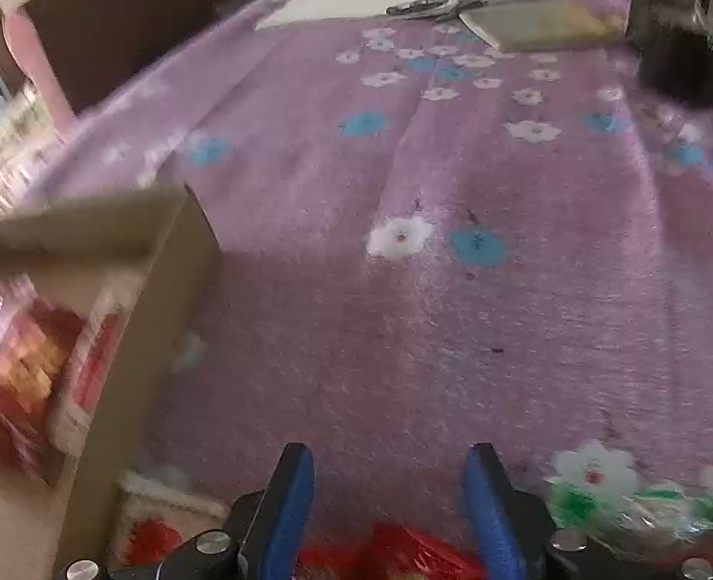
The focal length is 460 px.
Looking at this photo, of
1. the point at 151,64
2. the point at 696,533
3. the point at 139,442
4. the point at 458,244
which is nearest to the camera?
the point at 696,533

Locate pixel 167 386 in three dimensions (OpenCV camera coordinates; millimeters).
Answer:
(-71, 35, 158)

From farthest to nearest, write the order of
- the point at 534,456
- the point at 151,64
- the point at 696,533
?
the point at 151,64
the point at 534,456
the point at 696,533

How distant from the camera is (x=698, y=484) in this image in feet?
0.327

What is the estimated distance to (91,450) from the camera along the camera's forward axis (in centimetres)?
11.6

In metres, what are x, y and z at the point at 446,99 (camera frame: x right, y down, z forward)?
(0.049, -0.109, 0.240)

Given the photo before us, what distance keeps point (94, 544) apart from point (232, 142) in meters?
0.215

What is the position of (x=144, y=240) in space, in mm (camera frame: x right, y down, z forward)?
(-95, -24, 187)

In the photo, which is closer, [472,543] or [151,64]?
[472,543]

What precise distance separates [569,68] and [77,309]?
1.043ft

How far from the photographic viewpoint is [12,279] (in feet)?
0.698

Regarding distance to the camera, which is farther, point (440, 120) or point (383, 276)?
point (440, 120)

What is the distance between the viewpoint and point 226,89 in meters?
0.300

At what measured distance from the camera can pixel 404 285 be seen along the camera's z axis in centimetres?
16.4

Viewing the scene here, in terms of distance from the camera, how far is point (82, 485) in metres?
0.109

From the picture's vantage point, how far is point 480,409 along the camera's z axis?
13.1cm

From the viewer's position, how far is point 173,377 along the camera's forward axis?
16.0 cm

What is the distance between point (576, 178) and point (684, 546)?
0.501ft

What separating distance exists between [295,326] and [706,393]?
14.7 centimetres

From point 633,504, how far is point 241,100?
11.99 inches

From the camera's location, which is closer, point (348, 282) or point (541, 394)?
point (541, 394)

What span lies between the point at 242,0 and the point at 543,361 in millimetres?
1591

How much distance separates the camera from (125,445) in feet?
0.449
